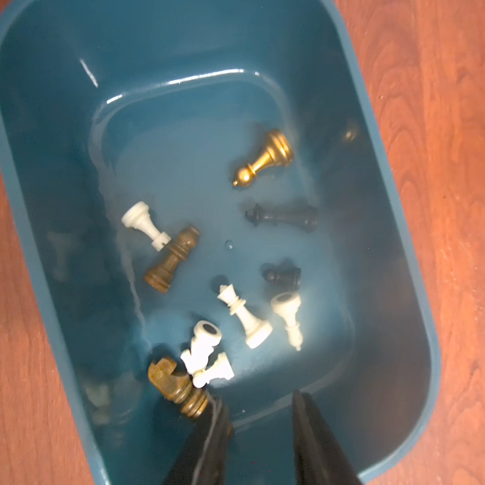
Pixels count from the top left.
**Question:** gripper pushed 3 cm where it points... still short of the brown knight seen at (174, 386)? Return a boolean.
**Answer:** true

**Question:** Relative to the TCP, is the brown knight seen at (174, 386) off to the right? Return a boolean.
**Answer:** false

